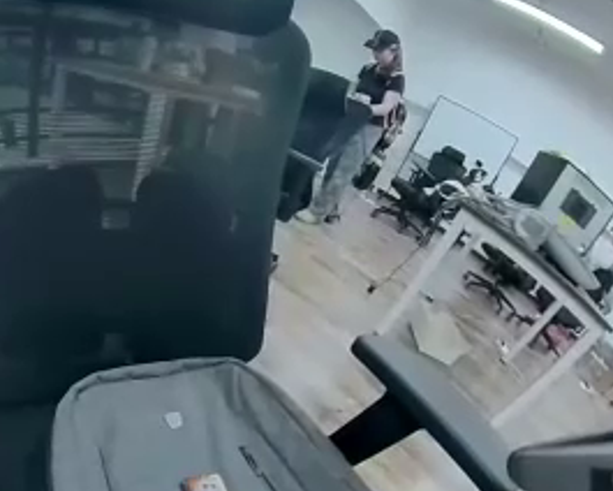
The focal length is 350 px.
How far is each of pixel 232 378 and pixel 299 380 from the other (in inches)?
34.17

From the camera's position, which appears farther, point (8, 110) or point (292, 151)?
point (292, 151)

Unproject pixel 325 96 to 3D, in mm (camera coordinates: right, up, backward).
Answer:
(102, 688, -1727)

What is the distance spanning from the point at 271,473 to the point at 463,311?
114.29 inches

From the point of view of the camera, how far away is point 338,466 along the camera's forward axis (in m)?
0.34

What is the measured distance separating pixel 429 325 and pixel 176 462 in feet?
6.21

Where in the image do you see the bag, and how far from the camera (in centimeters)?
(197, 475), 28.8 centimeters

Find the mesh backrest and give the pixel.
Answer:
(105,218)

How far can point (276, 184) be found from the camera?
51.8cm

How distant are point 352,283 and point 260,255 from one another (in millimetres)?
1791

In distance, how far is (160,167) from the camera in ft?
1.34

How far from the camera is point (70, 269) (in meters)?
0.34

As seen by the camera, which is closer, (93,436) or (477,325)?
(93,436)

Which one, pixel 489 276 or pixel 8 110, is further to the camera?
pixel 489 276

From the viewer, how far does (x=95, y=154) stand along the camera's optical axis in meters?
0.35

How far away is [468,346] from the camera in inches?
93.79

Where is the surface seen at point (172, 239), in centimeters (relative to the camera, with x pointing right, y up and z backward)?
(-16.2, 1.3, -42.2)

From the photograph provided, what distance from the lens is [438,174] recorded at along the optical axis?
4714 mm

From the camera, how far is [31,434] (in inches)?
10.50
